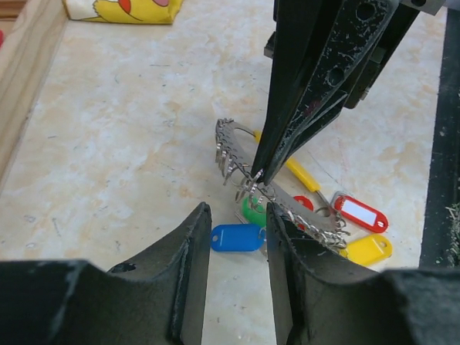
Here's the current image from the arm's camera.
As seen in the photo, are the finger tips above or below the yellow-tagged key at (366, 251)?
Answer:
Above.
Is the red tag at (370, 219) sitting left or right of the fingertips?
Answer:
Right.
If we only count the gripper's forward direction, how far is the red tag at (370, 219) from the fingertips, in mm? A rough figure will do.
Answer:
58 millimeters.
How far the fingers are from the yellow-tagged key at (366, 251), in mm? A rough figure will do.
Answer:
150 millimeters.
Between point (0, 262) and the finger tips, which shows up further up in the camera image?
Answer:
The finger tips.
